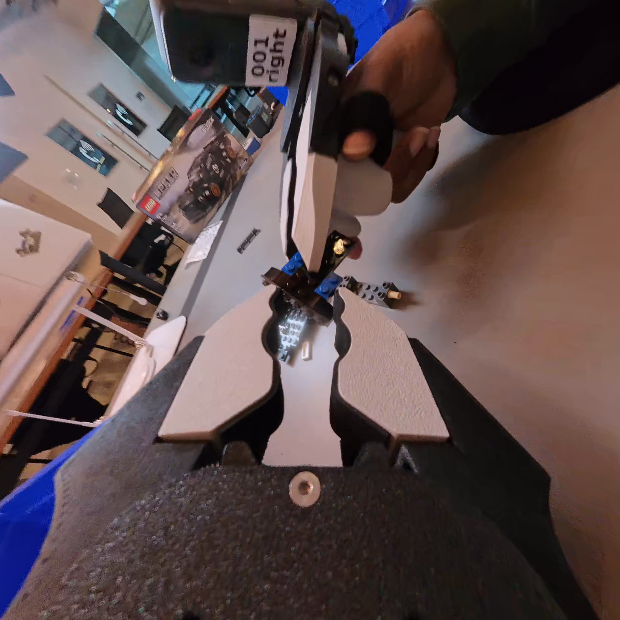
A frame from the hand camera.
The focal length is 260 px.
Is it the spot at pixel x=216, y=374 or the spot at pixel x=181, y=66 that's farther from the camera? The spot at pixel x=181, y=66.
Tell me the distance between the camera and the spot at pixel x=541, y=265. 14.7 centimeters.
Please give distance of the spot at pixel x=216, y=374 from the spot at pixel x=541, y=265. 17.9 centimeters.
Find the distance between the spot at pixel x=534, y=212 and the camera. 16.3 centimeters.
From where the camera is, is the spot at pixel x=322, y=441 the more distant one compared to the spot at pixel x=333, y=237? Yes.
